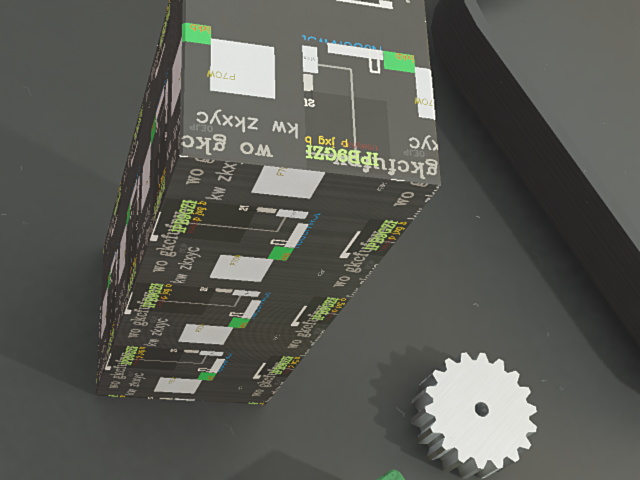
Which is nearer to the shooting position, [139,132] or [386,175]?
[386,175]

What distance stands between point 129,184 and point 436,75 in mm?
228

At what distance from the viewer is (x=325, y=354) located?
49.2 centimetres

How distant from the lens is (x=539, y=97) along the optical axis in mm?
536

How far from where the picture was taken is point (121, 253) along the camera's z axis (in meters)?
0.405

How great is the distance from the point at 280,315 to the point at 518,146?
0.714 feet

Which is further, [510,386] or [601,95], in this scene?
[601,95]

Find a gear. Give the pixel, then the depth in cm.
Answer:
[473,416], 47.9 cm

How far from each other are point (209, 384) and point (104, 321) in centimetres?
4.9

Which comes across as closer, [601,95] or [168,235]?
[168,235]

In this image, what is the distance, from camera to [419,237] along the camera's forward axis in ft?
1.743

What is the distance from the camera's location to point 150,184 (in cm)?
33.7

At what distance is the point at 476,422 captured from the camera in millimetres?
478

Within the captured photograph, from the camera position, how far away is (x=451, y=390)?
0.481 meters

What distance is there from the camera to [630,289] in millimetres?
529

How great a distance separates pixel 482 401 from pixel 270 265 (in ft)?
0.570

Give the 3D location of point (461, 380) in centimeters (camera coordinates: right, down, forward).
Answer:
(6.1, 6.1, 48.5)

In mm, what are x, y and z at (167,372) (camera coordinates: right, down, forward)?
(-59, 51, 432)
